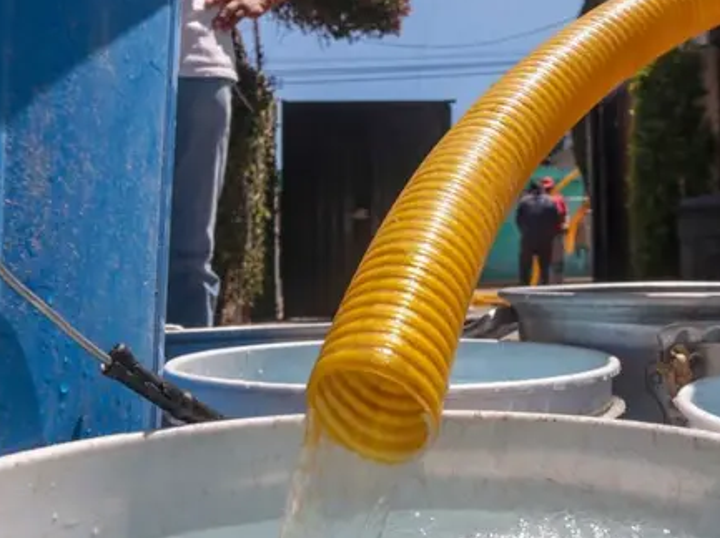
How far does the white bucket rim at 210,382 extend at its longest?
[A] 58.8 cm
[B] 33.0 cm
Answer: [B]
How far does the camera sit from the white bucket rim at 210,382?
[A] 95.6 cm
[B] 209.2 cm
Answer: [A]
